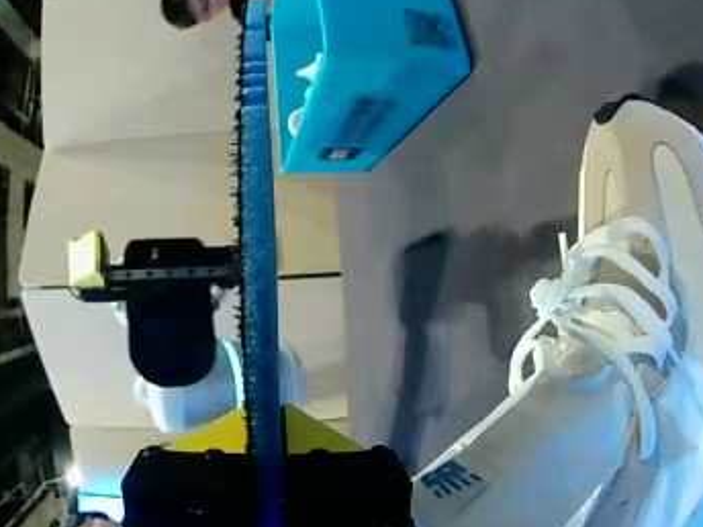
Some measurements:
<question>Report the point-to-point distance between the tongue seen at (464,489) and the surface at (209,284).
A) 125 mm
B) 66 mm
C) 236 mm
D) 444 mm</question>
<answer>C) 236 mm</answer>
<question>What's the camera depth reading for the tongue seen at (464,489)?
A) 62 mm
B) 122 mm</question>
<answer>B) 122 mm</answer>
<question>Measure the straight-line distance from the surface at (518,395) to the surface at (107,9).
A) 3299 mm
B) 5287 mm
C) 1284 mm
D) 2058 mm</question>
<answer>D) 2058 mm</answer>
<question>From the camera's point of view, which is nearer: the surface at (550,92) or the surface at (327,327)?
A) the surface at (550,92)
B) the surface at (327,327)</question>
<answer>A) the surface at (550,92)</answer>
